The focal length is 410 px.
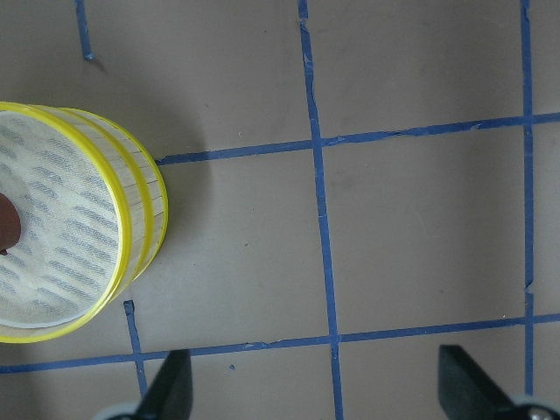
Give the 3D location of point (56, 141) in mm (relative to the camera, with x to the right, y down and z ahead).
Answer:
(-210, -64, 379)

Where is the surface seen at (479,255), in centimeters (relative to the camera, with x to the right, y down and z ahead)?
(23.0, 5.3, 47.5)

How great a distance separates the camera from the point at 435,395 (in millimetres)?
507

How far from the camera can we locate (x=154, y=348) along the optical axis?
0.506 meters

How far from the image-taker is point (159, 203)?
0.442 meters

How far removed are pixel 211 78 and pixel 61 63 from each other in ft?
0.551

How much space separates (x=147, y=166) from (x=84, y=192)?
0.071 metres

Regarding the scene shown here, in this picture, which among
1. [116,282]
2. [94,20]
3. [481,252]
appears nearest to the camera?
[116,282]

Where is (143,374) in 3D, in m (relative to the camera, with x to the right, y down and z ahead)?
(-0.175, 0.207, 0.512)

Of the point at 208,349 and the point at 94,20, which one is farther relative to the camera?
the point at 208,349

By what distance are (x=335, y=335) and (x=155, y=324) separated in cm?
22.1

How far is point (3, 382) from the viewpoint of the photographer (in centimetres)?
51.9

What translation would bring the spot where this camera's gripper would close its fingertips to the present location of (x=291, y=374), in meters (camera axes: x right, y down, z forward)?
(0.001, 0.147, 0.347)

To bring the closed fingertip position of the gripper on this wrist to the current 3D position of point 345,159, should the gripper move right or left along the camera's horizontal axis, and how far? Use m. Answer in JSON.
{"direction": "right", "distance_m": 0.060}

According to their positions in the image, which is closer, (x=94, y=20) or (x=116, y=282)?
(x=116, y=282)

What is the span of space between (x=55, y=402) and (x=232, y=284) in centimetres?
28.3

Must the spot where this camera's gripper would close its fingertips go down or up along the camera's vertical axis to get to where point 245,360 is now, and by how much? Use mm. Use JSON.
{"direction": "down", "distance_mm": 128}

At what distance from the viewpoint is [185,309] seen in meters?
0.496

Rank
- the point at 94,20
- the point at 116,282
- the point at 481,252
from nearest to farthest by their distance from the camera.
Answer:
the point at 116,282, the point at 94,20, the point at 481,252

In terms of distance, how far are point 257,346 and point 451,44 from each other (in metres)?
0.412

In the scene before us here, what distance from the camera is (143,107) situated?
0.457 metres

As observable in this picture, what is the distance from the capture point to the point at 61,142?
1.242 ft

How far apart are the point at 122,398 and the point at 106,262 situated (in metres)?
0.228

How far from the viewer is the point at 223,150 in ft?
1.518

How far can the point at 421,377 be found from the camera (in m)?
0.503

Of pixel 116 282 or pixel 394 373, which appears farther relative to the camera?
pixel 394 373

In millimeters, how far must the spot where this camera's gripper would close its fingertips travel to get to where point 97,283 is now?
308
